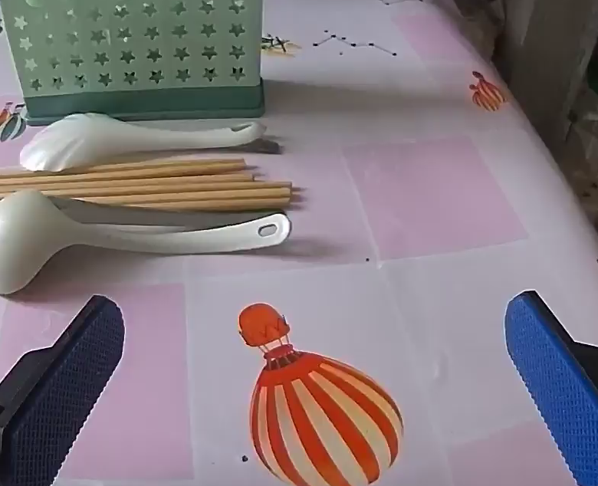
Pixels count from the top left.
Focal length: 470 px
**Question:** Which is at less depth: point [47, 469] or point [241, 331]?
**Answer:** point [47, 469]

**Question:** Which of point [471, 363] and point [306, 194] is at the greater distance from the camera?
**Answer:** point [306, 194]

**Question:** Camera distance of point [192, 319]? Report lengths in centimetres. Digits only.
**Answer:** 21.4

